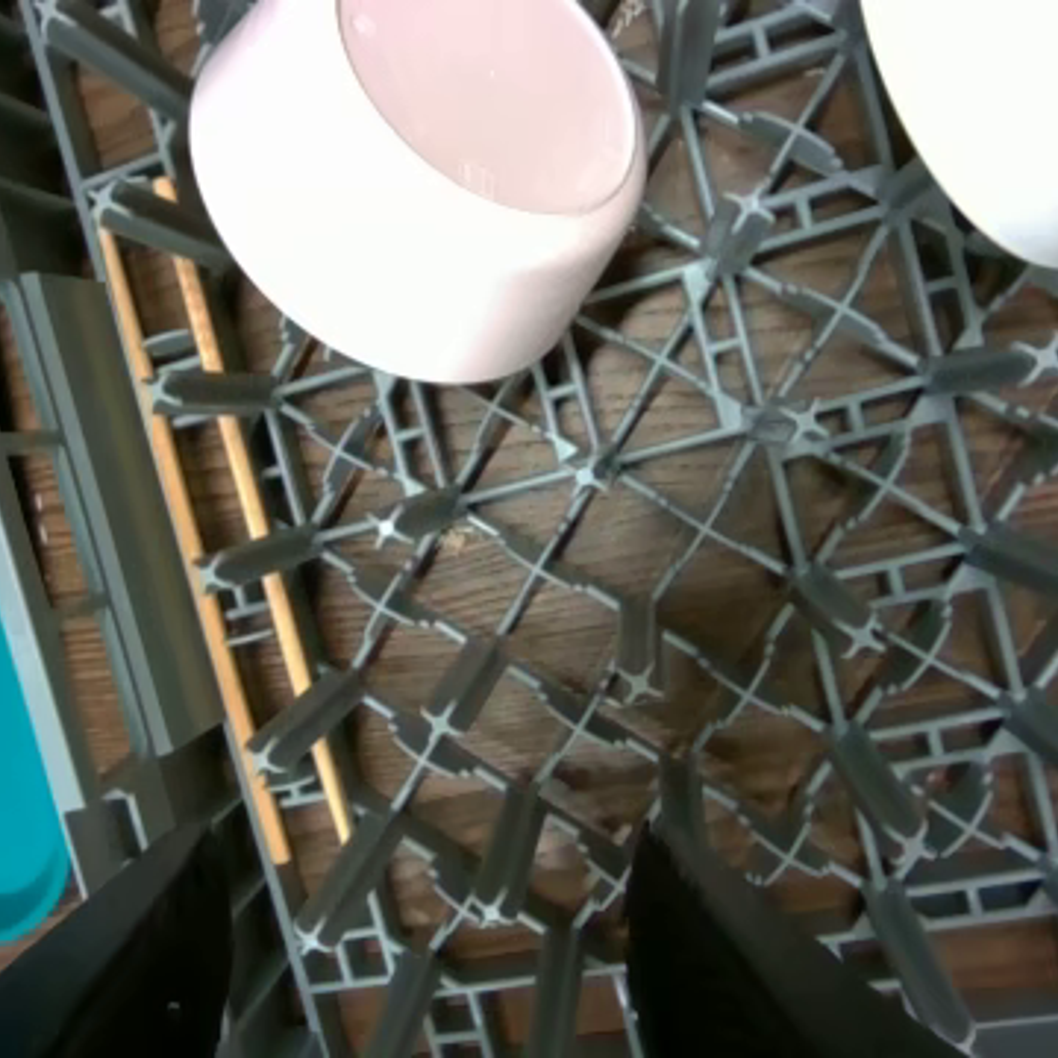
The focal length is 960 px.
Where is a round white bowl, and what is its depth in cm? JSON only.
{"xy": [418, 133], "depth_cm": 20.7}
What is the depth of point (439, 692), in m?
0.33
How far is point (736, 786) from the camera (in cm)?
32.3
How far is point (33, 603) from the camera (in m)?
0.27
